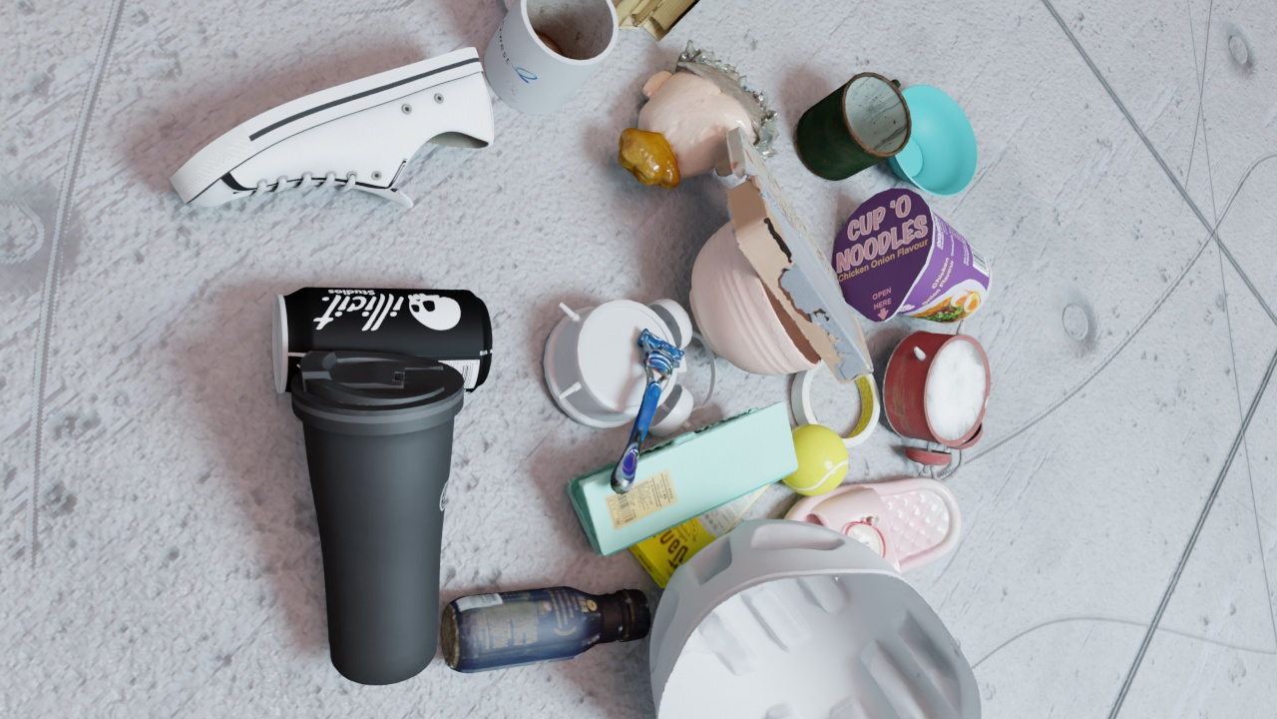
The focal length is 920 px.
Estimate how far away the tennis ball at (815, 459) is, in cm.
83.3
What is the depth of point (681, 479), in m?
0.70
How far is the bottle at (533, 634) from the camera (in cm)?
70.4
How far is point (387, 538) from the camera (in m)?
0.56
